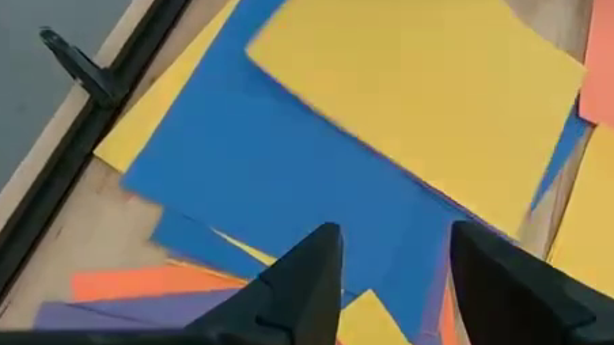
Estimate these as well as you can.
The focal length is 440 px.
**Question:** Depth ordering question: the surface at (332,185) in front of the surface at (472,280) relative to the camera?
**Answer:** No

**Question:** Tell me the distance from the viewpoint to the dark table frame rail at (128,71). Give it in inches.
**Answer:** 15.1 inches from the camera.

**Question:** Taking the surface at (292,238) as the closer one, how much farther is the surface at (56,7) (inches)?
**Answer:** Estimated 32.5 inches.

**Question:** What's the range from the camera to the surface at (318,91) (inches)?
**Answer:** I'd estimate 16.3 inches.

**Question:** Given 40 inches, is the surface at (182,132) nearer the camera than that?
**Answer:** Yes

